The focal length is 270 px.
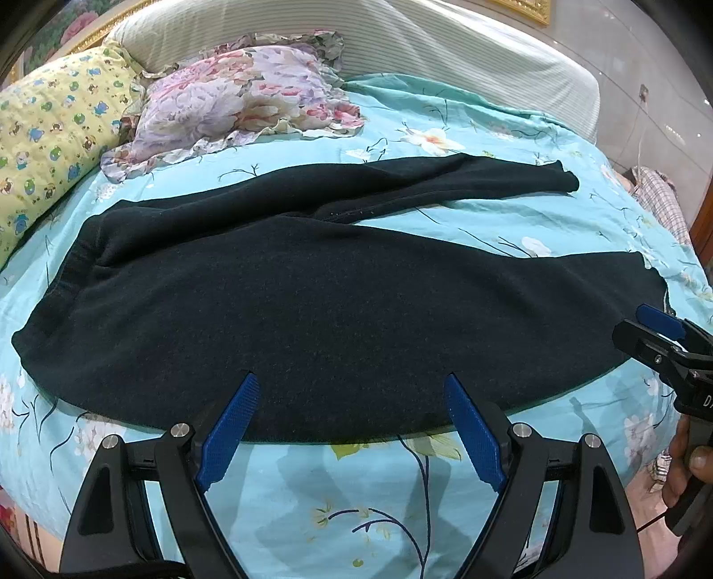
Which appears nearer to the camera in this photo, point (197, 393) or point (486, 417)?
point (486, 417)

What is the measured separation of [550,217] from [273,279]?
0.306 meters

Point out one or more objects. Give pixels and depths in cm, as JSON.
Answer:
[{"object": "bedspread", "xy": [312, 490], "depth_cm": 10.9}]

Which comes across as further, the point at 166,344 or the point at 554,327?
the point at 554,327

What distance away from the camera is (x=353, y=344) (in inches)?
6.13

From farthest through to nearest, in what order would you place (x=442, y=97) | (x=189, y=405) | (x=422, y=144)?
(x=442, y=97)
(x=422, y=144)
(x=189, y=405)

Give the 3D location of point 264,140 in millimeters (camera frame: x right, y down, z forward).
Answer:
(-130, -241, 353)

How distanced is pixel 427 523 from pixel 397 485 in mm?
29

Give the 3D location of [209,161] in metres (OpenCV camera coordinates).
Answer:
(-0.202, -0.196, 0.318)

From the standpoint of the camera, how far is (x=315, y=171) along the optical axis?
22.8 cm

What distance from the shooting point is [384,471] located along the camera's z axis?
115 millimetres

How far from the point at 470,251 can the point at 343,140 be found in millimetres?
274

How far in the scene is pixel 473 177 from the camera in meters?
0.290

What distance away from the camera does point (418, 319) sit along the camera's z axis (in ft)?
0.553

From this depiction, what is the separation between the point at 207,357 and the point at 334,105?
457 mm

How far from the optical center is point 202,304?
0.164 m

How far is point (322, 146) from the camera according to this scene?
1.121 ft

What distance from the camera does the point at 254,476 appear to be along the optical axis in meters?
0.110
